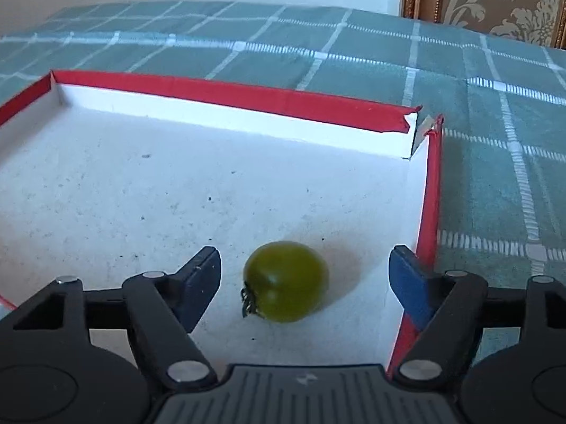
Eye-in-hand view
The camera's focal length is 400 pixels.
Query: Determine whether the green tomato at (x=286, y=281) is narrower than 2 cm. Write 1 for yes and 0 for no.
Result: 0
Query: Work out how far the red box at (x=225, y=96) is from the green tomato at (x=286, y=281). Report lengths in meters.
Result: 0.158 m
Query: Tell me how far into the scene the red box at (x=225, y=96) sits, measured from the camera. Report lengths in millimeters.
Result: 269 mm
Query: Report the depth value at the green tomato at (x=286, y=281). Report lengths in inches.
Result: 5.9 in
